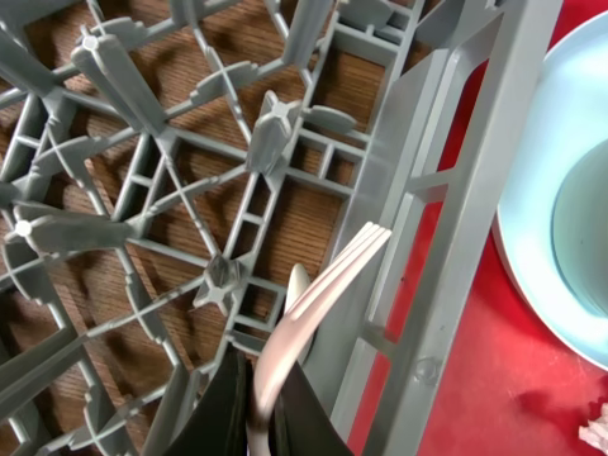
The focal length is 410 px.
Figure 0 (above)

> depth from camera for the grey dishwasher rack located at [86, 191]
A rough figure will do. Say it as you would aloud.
seventeen centimetres
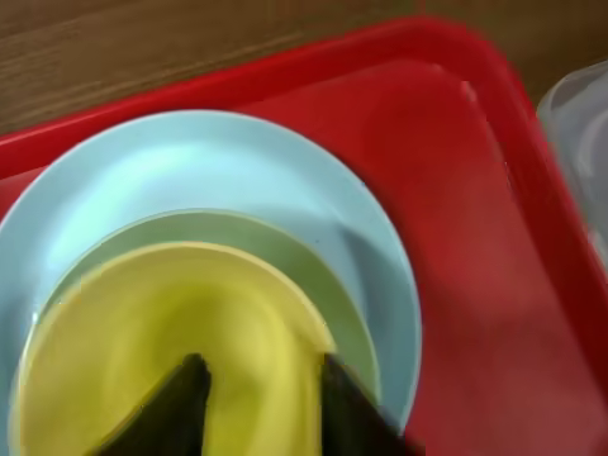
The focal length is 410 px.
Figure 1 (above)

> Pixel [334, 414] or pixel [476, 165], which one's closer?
pixel [334, 414]
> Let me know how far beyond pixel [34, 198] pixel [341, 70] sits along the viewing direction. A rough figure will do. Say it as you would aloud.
four centimetres
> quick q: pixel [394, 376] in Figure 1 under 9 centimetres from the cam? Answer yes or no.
no
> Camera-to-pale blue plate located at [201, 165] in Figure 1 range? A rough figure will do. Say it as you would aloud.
eighteen centimetres
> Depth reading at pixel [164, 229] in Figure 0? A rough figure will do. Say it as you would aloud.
nineteen centimetres
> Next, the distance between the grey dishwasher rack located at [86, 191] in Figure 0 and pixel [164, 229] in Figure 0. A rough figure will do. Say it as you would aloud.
four centimetres
